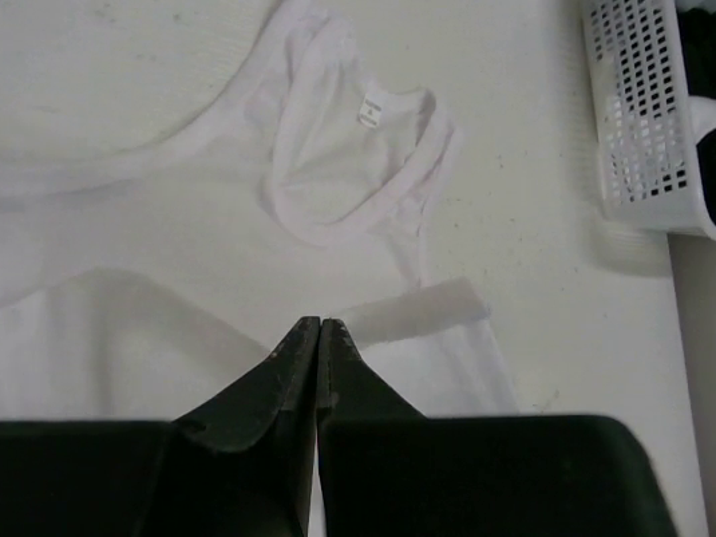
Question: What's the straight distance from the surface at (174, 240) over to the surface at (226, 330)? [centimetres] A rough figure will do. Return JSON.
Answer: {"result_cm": 6}

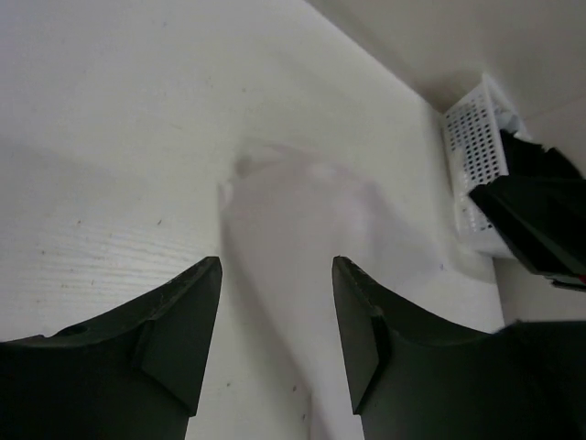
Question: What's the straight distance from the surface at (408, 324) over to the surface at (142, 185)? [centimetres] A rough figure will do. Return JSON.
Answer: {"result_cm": 24}

